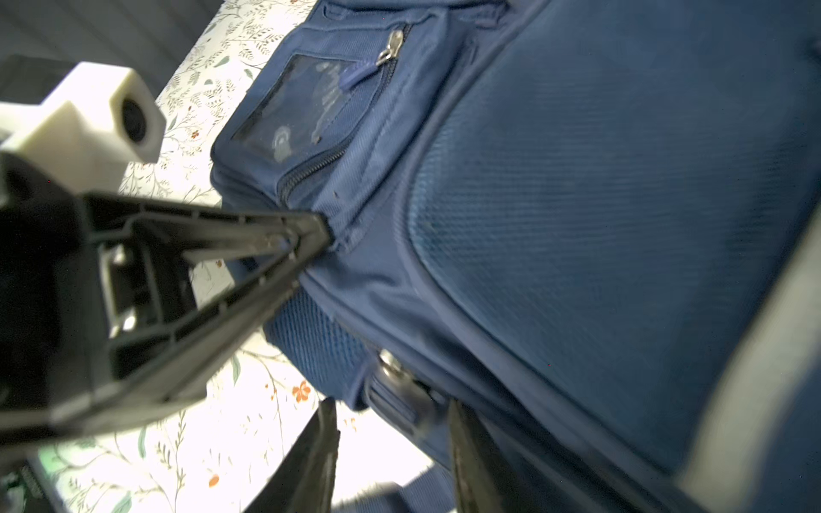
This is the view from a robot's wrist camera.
Operator: To put the bag at pixel (557, 166) where the zip at pixel (389, 56) is, should it go right or left in the photo?
Robot: left
Operator: To get the bag at pixel (557, 166) to the zip at pixel (389, 56), which way does it have to go in the frame: down or up?
Robot: up
Operator: Answer farther or closer: relative to the camera, which way must the zip at pixel (389, 56) move to reach the bag at pixel (557, 166)?
Robot: closer
